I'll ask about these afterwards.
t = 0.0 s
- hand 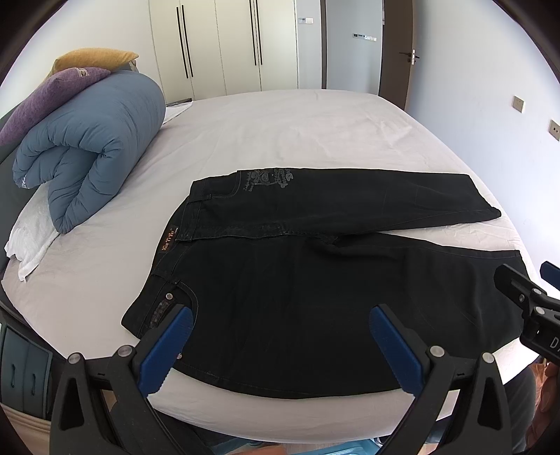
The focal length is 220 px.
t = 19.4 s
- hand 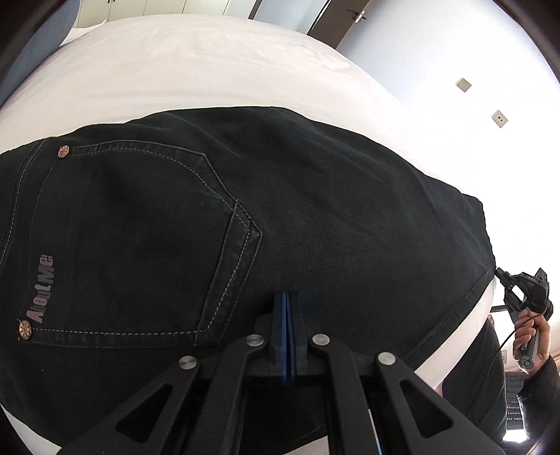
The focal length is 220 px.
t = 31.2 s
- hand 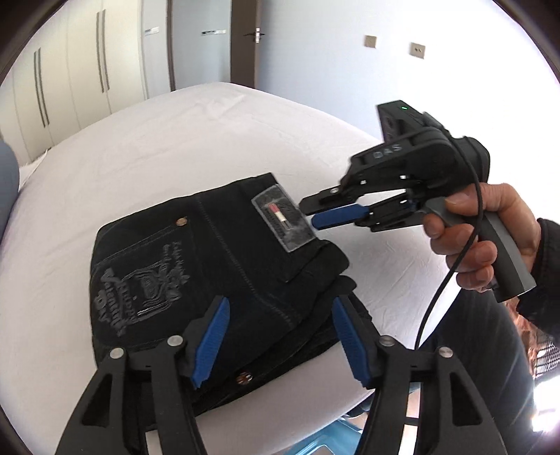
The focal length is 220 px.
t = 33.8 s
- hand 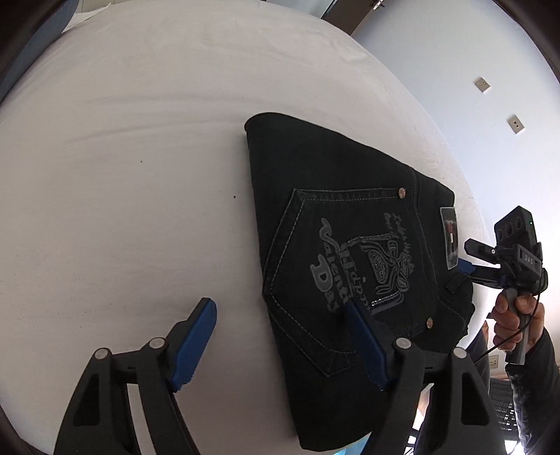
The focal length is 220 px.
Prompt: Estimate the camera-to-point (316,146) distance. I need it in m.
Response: 0.15 m.

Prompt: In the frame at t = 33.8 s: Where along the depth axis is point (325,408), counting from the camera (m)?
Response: 0.10 m.

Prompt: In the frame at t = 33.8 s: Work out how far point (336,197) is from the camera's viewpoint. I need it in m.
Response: 0.14 m.

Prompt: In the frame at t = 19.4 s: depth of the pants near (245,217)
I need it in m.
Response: 0.13 m.

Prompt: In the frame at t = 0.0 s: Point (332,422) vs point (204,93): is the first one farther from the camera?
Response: No.

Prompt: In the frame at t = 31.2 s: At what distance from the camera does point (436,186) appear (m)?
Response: 0.13 m.

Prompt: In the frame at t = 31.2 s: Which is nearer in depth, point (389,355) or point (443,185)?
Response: Point (389,355).

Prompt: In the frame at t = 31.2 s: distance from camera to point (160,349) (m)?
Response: 0.07 m.

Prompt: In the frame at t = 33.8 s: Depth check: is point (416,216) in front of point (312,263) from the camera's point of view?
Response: No.

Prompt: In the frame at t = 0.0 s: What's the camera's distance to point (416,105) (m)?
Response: 1.97 m.

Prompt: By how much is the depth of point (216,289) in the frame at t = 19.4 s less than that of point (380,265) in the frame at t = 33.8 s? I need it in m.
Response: 0.03 m.

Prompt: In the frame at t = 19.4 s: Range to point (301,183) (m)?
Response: 0.16 m.

